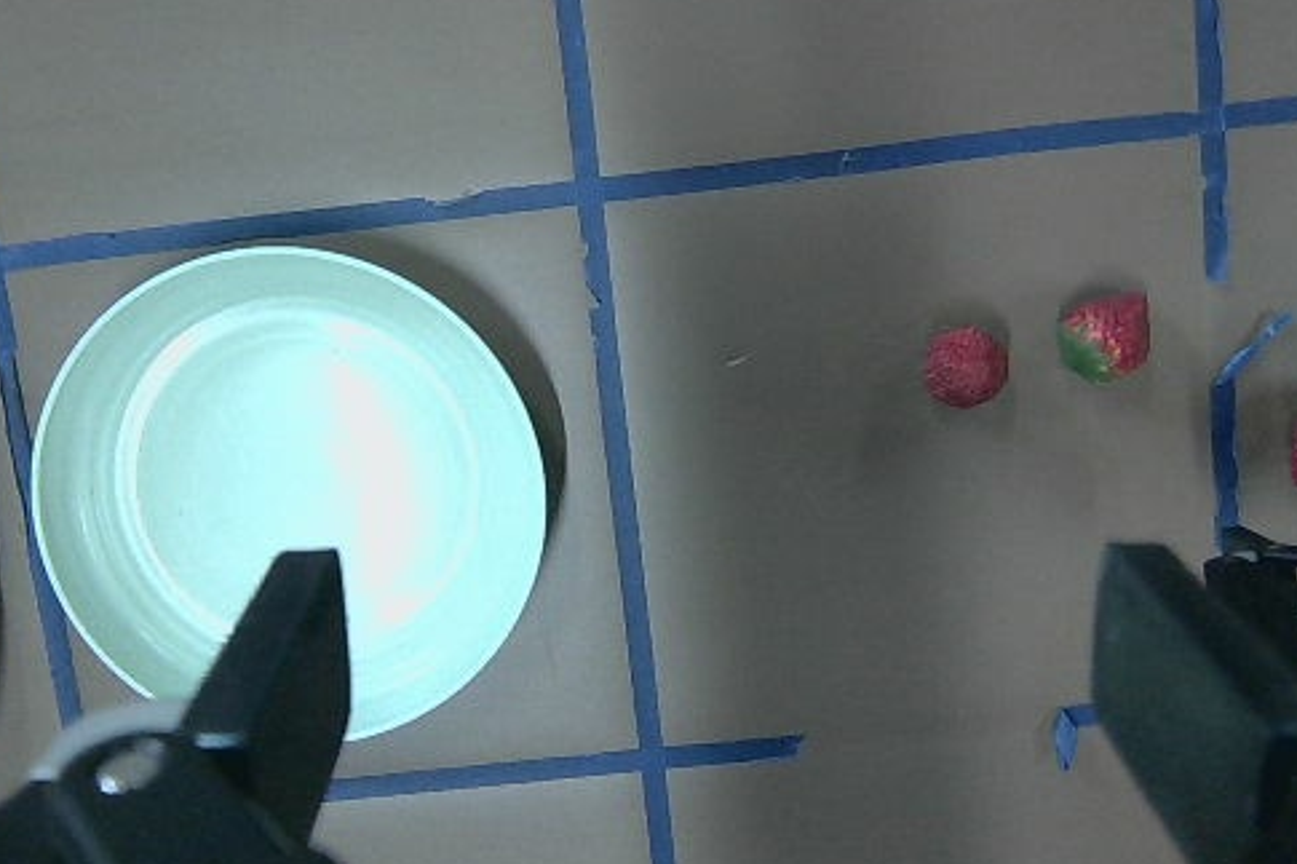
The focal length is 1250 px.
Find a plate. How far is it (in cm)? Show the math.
Pixel: (276, 399)
Edge pixels: (37, 431), (540, 537)
Size in pixels = sqrt((540 - 37)**2 + (537 - 431)**2) = 514 px
Real size ~ 19.7 cm
Depth = focal length * real size / size in pixels = 1250 * 19.7 / 514 = 47.9 cm
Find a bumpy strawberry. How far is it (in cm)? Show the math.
Pixel: (1103, 333)
Edge pixels: (1063, 350), (1149, 329)
Size in pixels = sqrt((1149 - 1063)**2 + (350 - 329)**2) = 89 px
Real size ~ 3.1 cm
Depth = focal length * real size / size in pixels = 1250 * 3.1 / 89 = 43.5 cm
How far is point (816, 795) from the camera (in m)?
0.518
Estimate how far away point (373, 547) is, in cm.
49.8
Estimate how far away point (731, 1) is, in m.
0.471
